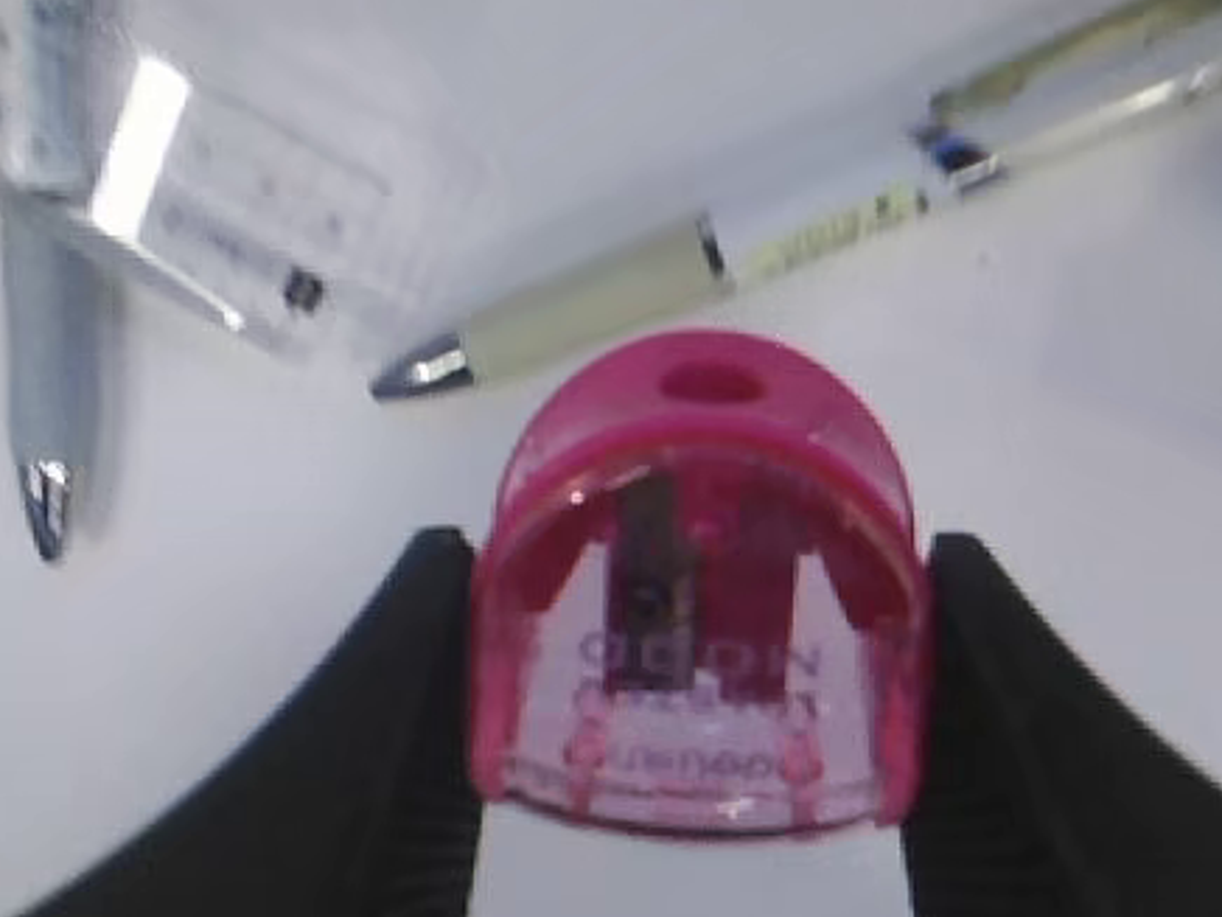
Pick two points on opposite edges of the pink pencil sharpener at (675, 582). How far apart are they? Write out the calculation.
Physical size ≈ 3.4 cm
Endpoints: (475, 579), (926, 587)
Size in pixels = √((926 - 475)² + (587 - 579)²) = 451 px
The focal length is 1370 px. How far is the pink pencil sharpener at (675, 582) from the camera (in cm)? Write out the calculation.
Depth = focal length · physical size / size in pixels = 1370 · 3.4 / 451 = 10.3 cm
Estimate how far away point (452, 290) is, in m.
0.20
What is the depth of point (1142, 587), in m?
0.21
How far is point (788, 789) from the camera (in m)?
0.10
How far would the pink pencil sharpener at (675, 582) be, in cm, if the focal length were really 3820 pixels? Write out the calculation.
Depth = focal length · physical size / size in pixels = 3820 · 3.4 / 451 = 28.8 cm
